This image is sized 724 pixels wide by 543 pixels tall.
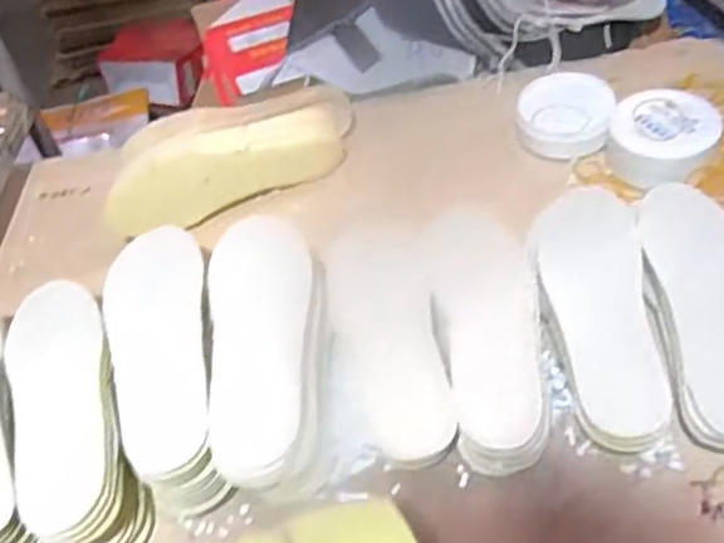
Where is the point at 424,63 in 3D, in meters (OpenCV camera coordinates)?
(0.076, -0.256, 0.929)

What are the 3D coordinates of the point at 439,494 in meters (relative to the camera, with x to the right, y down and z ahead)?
(0.059, 0.171, 0.578)

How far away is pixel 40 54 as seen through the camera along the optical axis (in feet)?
8.027

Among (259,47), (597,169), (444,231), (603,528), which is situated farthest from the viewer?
(259,47)

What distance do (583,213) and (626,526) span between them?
294mm

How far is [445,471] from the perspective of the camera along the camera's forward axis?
0.588 meters

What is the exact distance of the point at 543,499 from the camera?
566 mm

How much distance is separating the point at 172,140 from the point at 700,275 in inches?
20.27

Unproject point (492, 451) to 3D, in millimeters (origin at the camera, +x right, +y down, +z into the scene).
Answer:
(97, 135, 566)

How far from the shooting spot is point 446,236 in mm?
676

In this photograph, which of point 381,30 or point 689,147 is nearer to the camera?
point 689,147

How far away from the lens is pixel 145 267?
0.674 metres

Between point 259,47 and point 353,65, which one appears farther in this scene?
point 259,47

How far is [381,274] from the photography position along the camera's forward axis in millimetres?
653

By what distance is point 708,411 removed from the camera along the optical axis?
21.96 inches

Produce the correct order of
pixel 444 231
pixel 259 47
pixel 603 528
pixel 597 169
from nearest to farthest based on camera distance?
pixel 603 528 < pixel 444 231 < pixel 597 169 < pixel 259 47

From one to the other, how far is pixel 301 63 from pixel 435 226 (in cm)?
37.6

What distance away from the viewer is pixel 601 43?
89.1 centimetres

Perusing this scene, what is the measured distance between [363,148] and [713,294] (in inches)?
16.03

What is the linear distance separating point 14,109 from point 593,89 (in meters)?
0.673

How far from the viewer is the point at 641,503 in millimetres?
552

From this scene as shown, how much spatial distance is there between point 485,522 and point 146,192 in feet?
1.483

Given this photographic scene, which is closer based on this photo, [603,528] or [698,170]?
[603,528]
